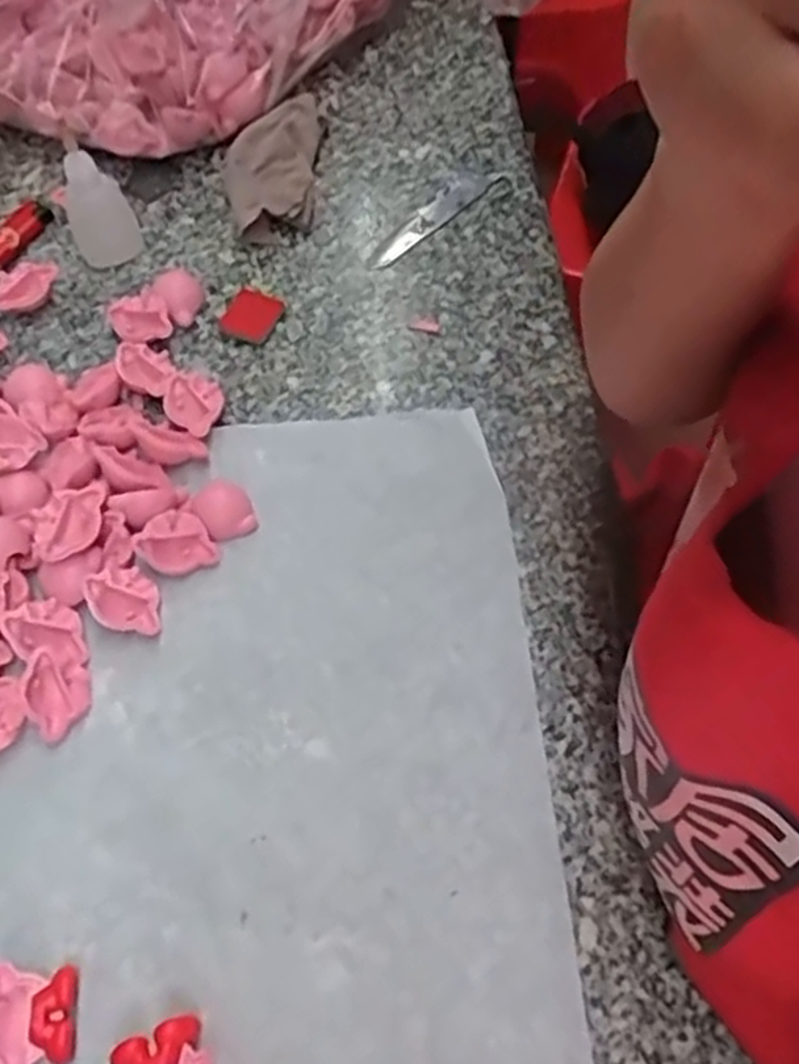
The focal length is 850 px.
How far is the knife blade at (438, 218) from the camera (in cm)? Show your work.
Edge pixels: (371, 267), (493, 172)
Real size ~ 9.2 cm
Size in the image = sqrt((493 - 371)**2 + (267 - 172)**2) = 155 px
Distance from the camera = focal length * real size / size in the image = 850 * 9.2 / 155 = 50.5 cm
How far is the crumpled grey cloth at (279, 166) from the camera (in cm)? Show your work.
Edge pixels: (282, 102), (263, 241)
Real size ~ 8.2 cm
Size in the image = sqrt((282 - 263)**2 + (241 - 102)**2) = 140 px
Distance from the camera = focal length * real size / size in the image = 850 * 8.2 / 140 = 49.8 cm
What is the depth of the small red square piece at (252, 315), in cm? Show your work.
Edge pixels: (265, 293), (237, 340)
Real size ~ 3.0 cm
Size in the image = sqrt((265 - 237)**2 + (340 - 293)**2) = 55 px
Distance from the camera = focal length * real size / size in the image = 850 * 3.0 / 55 = 46.4 cm
